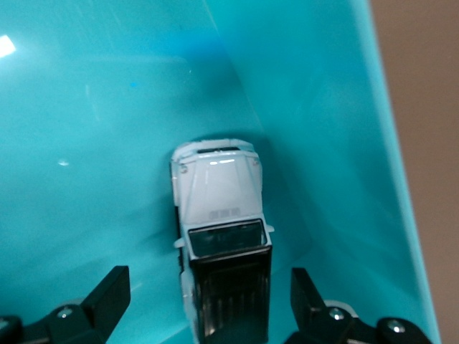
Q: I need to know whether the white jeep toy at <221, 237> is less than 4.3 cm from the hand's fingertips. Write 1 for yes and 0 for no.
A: 1
